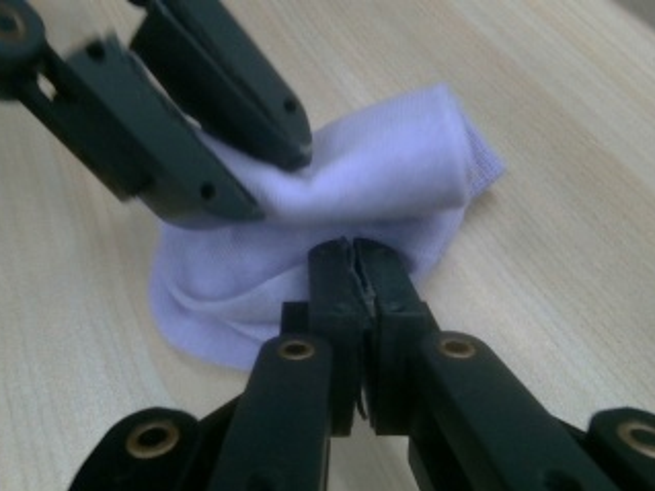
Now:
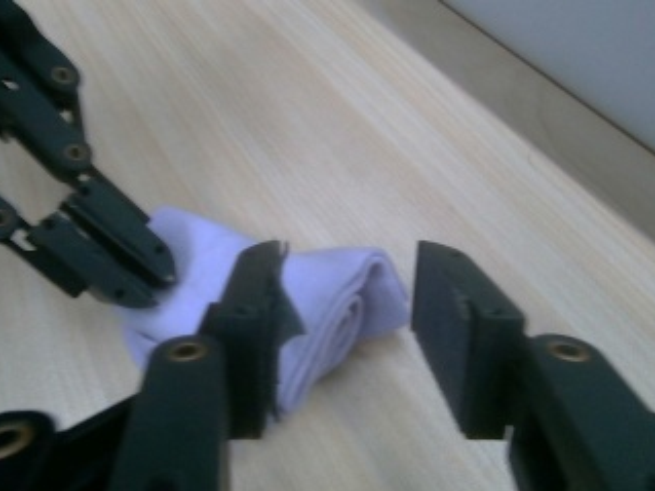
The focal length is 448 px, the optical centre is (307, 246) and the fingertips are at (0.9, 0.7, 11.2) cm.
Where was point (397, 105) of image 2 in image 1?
[518, 14]
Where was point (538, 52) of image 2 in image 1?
out of view
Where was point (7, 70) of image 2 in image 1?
out of view
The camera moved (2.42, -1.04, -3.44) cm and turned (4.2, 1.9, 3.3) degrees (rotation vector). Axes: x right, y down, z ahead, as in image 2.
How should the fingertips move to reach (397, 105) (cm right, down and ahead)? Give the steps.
Match in image 1: (518, 14)
Lens distortion: small
With the camera's turn undone = (518, 14) rotated by (-4.2, -1.9, -3.3) degrees = (481, 46)
Parallax in x = 481 − 397 = 84 px
Pixels from centre = 481 − 307 = 174 px
Depth = (focal length × move right − pixels from centre × move ahead) / parallax = (448 × 2.42 − 174 × (-3.44)) / 84 = (1084.16 − (-598.56)) / 84 = 1682.72 / 84 = 20.0 cm
Right of the camera = (x − centre x) × depth / focal length = (397 − 307) × 20.0 / 448 = 4.0 cm
Down from the camera = (y − centre y) × depth / focal length = (105 − 246) × 20.0 / 448 = -6.3 cm
From the fingertips = (right, down, depth) − fingertips = (4.0, -6.3, 20.0) − (0.9, 0.7, 11.2) = (3.1, -7.0, 8.8) cm
Between the fingers? no
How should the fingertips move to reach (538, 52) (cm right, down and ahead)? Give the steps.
Match in image 1: out of view, so can't triangulate
Depth by eye ≈ 18.2 cm
Right of the camera ≈ 9.5 cm
Down from the camera ≈ -8.0 cm
From the fingertips = (right, down, depth) − fingertips = (9.5, -8.0, 18.2) − (0.9, 0.7, 11.2) = (8.6, -8.7, 7.0) cm
Between the fingers? no
